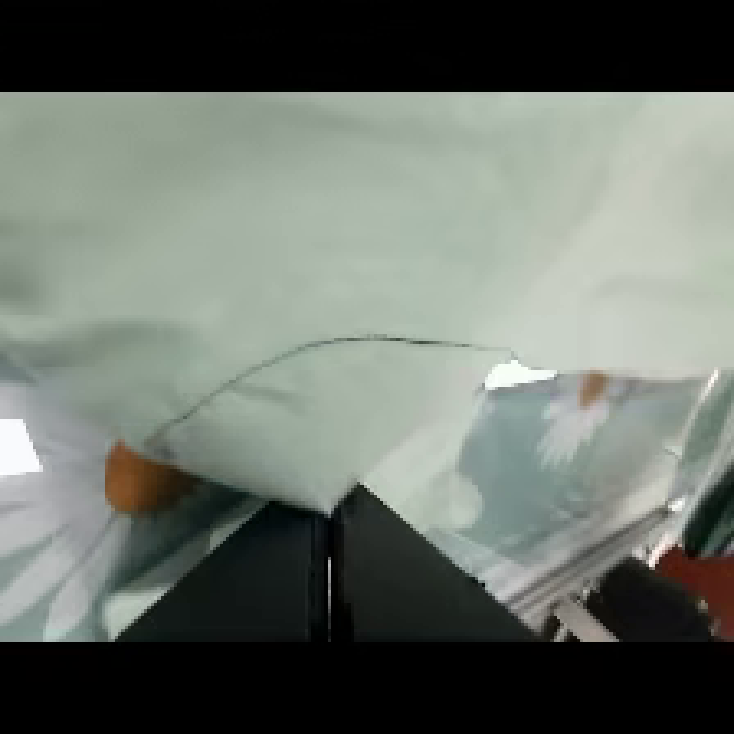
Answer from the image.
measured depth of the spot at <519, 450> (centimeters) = 42.6
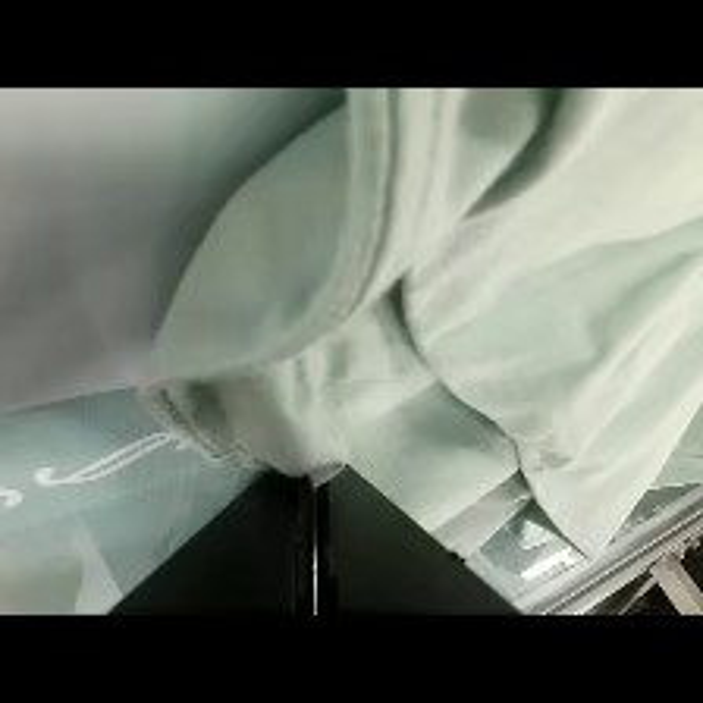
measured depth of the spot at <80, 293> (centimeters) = 12.0
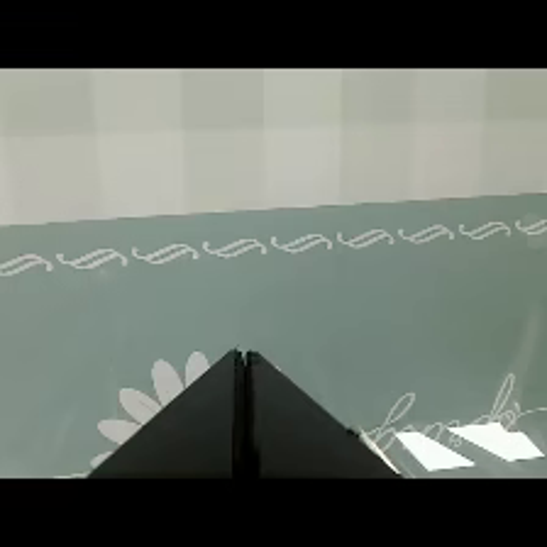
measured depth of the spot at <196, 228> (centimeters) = 28.9
